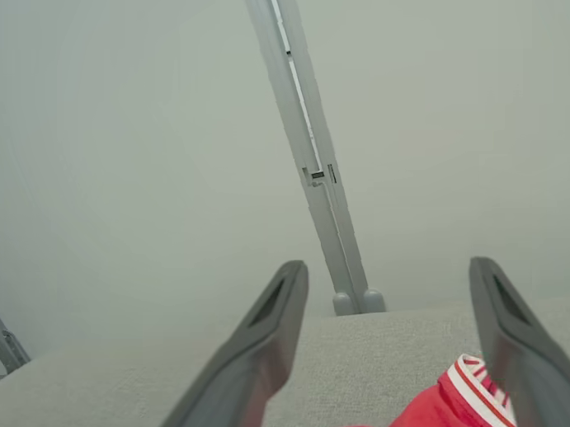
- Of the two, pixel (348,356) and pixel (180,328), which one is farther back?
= pixel (180,328)
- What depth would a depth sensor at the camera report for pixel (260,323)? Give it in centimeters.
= 8.9
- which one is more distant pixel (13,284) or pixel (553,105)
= pixel (13,284)
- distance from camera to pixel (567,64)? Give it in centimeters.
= 52.9
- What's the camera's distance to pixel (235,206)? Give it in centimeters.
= 83.8
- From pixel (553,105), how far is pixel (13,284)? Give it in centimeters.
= 130.3
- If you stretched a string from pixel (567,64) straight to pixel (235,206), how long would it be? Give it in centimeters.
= 62.3
